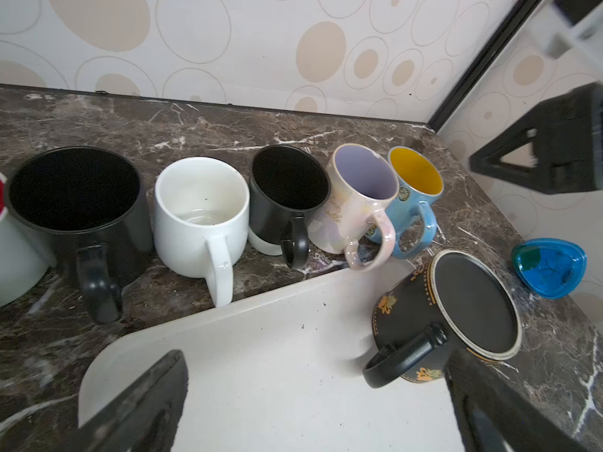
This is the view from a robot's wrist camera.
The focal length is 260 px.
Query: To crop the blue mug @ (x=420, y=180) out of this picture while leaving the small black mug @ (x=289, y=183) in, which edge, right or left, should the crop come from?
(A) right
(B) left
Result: A
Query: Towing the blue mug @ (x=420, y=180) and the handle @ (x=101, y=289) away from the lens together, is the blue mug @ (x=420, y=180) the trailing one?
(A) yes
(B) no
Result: B
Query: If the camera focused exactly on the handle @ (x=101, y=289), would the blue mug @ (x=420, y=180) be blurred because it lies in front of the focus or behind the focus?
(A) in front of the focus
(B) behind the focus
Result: B
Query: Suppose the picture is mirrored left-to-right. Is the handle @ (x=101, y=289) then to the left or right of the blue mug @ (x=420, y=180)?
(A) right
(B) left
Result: A
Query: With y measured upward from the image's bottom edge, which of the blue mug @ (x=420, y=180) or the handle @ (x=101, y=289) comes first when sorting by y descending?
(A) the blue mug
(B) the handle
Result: A
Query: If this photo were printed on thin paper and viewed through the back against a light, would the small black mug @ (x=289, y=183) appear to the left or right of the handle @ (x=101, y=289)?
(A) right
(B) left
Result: B
